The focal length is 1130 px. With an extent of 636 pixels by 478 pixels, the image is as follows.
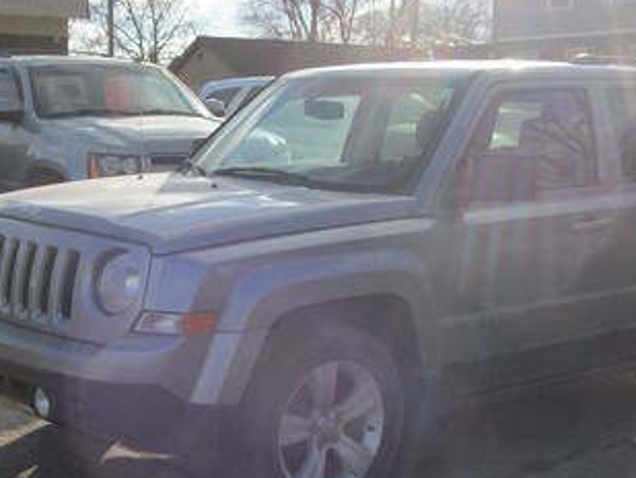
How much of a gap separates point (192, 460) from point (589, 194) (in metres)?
2.30

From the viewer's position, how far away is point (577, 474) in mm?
5025

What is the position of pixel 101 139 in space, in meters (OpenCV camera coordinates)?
(-1.65, -0.76, 8.58)

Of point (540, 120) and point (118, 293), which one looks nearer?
point (118, 293)

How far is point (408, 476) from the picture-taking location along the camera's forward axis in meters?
4.96

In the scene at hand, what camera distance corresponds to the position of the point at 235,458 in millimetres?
4016

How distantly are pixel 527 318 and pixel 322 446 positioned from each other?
116 cm

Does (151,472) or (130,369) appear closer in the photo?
(130,369)

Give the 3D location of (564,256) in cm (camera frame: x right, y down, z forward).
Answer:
(110, 8, 503)

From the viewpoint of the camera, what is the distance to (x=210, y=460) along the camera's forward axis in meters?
3.96

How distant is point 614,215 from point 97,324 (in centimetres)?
255

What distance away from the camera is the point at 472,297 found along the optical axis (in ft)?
15.3

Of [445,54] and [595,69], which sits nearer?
[595,69]

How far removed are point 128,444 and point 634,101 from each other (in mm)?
3067

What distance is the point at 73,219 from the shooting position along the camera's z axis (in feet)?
13.9

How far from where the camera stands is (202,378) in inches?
151

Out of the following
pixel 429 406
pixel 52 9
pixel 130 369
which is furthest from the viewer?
pixel 52 9

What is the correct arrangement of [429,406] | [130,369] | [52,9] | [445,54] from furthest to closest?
[445,54] > [52,9] > [429,406] > [130,369]

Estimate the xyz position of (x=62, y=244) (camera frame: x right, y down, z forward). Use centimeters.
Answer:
(-95, 2, 419)

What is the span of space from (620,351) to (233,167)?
80.3 inches

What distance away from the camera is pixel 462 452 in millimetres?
5338

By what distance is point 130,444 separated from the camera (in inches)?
154

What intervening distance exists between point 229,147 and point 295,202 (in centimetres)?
122
